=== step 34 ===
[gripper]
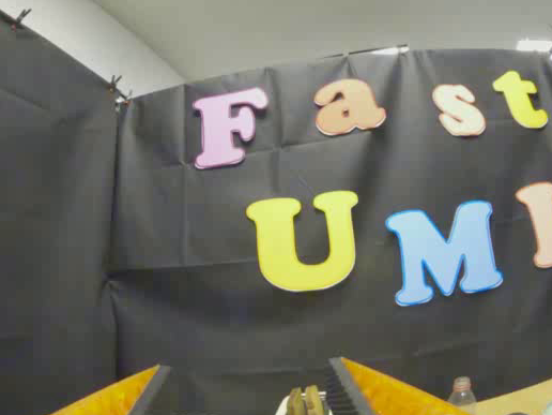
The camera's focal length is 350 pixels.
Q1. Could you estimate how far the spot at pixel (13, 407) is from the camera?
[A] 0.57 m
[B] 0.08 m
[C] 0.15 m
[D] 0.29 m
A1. A

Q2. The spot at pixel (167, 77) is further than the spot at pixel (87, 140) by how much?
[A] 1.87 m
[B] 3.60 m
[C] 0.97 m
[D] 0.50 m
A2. A

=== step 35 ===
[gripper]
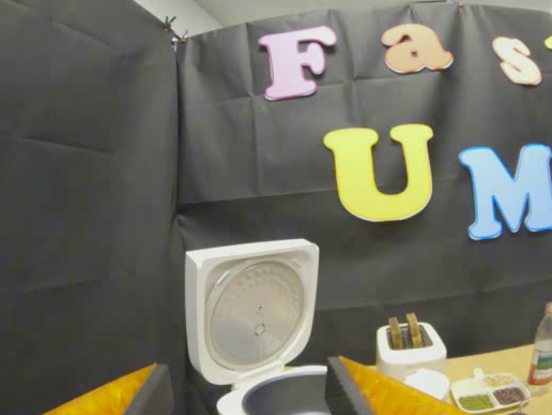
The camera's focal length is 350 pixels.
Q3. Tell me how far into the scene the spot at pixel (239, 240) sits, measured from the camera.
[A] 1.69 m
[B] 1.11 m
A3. B

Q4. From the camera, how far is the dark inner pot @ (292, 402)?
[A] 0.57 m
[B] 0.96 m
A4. A

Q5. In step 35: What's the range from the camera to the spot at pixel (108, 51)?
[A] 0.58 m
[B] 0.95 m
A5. B

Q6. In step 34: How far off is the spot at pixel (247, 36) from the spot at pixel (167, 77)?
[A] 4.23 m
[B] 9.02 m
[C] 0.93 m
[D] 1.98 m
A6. C

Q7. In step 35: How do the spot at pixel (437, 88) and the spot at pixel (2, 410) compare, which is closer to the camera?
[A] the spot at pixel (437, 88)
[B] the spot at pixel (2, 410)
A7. B

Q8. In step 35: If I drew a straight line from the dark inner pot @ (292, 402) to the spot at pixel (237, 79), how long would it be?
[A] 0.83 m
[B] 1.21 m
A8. B

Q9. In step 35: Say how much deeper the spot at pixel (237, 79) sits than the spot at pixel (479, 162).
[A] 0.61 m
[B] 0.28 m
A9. B

